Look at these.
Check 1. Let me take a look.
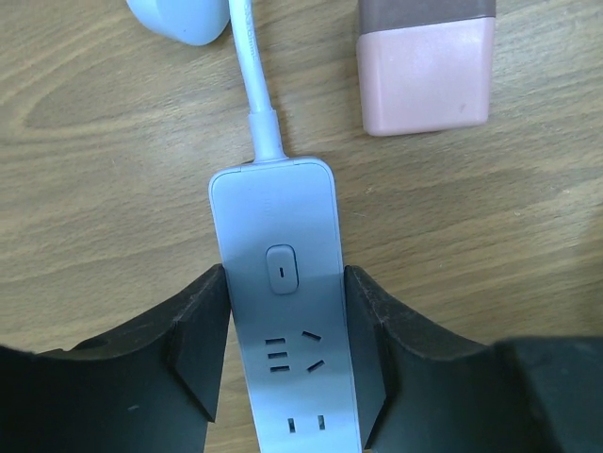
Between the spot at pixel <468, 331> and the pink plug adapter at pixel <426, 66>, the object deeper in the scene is the spot at pixel <468, 331>.
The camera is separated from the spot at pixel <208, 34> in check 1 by 128 millimeters.
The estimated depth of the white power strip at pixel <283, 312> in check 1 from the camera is 139 millimeters.
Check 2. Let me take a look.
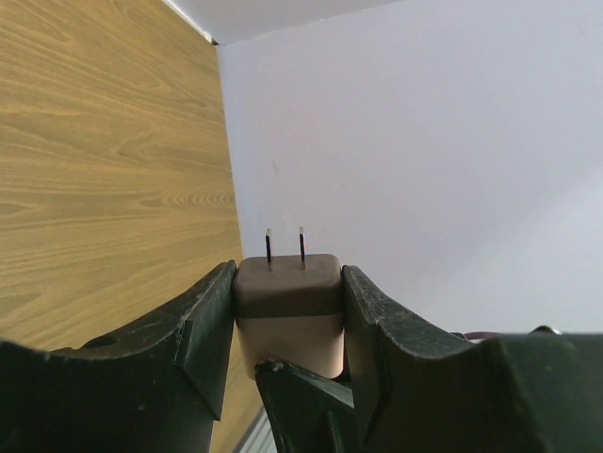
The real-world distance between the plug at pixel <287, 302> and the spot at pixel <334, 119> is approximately 621 millimeters.
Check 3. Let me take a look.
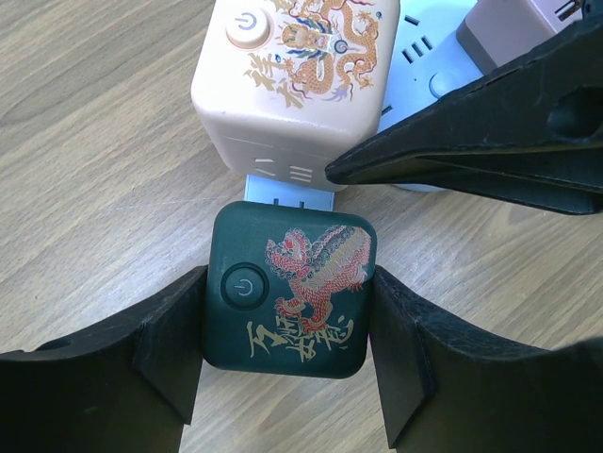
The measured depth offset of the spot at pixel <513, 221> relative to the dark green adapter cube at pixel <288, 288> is 103 millimeters.
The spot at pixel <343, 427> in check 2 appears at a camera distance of 150 millimeters.
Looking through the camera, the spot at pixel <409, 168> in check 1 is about 149 millimeters away.
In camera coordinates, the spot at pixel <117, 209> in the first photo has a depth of 162 millimeters.
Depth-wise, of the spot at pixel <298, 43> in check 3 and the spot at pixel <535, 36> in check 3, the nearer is the spot at pixel <298, 43> in check 3.
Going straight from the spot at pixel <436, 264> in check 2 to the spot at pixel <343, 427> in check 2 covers 573 millimeters.
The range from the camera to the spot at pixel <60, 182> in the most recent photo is 196 millimeters.
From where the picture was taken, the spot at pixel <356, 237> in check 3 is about 124 millimeters away.
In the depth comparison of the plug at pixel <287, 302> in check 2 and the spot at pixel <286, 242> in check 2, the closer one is the plug at pixel <287, 302> in check 2.
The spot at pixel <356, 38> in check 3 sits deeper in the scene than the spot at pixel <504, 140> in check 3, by 42 millimeters.
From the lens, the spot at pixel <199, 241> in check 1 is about 164 millimeters away.
